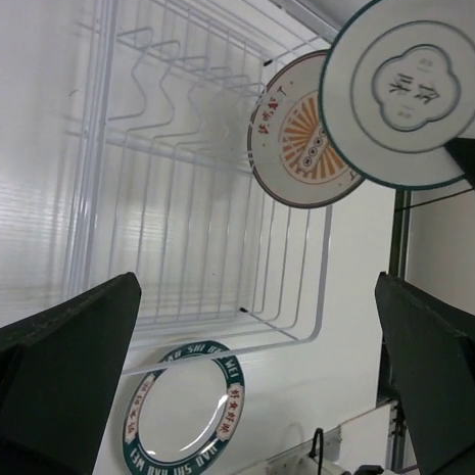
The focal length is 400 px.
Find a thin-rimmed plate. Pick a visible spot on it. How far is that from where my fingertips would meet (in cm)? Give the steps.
Where the fingertips would meet: pixel (255, 280), depth ≈ 14.9 cm
Thin-rimmed plate: pixel (429, 66), depth ≈ 36.2 cm
Forward = object depth − fingertip depth = 36.2 − 14.9 = 21.3 cm
Right of the fingertips ≈ 14.9 cm
Down from the fingertips ≈ -16.7 cm
Distance = √(forward² + right² + down²) = √(21.3² + 14.9² + (-16.7)²) = 30.9 cm
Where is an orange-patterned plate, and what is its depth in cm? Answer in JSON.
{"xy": [297, 168], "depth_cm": 49.7}
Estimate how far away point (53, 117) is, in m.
0.38
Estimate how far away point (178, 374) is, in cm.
49.6
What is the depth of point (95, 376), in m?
0.11
